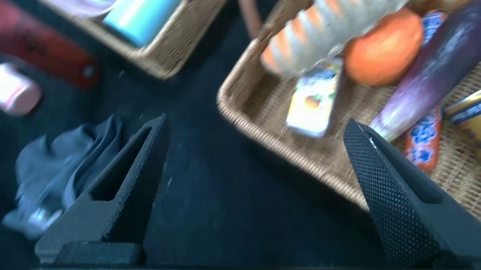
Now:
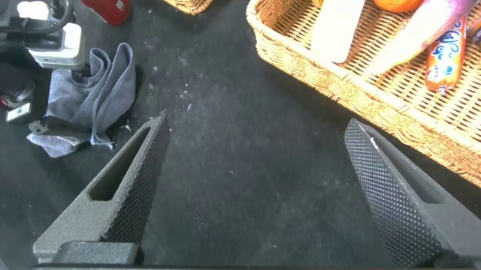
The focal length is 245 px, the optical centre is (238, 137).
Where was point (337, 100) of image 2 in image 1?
[318, 177]
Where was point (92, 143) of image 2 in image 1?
hidden
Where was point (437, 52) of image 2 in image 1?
[414, 133]
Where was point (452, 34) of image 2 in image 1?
[427, 117]
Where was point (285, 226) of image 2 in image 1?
out of view
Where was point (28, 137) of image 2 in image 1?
[4, 222]
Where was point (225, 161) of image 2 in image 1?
[209, 242]
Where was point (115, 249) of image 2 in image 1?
on the gripper
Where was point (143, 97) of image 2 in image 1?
hidden
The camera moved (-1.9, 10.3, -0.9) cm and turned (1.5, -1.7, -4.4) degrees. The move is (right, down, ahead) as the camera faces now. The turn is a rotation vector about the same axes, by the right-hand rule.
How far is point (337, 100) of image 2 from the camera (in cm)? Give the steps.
Match in image 1: (318, 177)
Lens distortion: small
With the camera's turn undone = (318, 177) rotated by (-1.5, 1.7, 4.4) degrees = (323, 190)
Shift in y = 190 − 100 = 90 px
Pixels from centre = 190 − 137 = 53 px
Depth = (focal length × move down − pixels from centre × move ahead) ÷ shift = (245 × 10.3 − 53 × (-0.9)) ÷ 90 = (2523.5 − (-47.7)) ÷ 90 = 2571.2 ÷ 90 = 28.6 cm
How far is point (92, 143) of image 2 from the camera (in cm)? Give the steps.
Match in image 1: hidden, so can't triangulate
Estimated depth ≈ 34.6 cm
